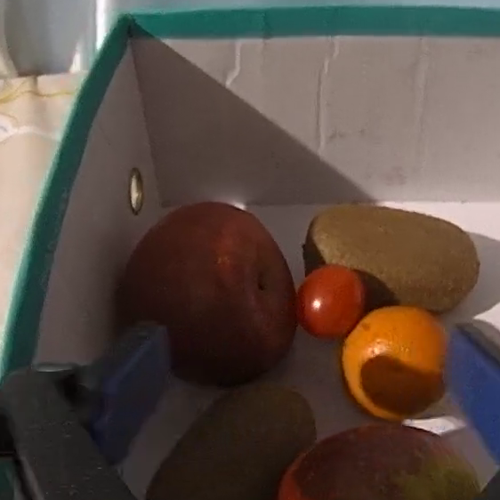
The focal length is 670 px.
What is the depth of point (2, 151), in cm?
33.7
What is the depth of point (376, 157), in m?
0.29
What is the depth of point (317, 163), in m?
0.29
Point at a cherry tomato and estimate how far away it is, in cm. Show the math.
Location: (329, 294)
Edge pixels: (331, 265), (331, 338)
Apparent size = 338 − 265 = 73 px
Physical size ≈ 2.6 cm
Distance from the camera = focal length × physical size / apparent size = 670 × 2.6 / 73 = 23.9 cm
